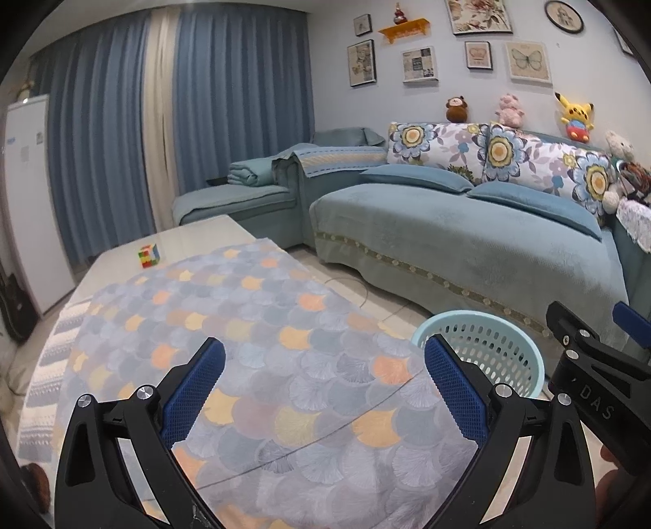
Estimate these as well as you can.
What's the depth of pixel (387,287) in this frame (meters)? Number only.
1.086
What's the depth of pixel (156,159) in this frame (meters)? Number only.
1.686
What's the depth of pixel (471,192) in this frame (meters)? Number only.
0.980
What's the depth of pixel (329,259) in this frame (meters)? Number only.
1.398
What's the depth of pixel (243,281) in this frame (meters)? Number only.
0.511
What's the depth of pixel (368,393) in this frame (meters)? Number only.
0.256
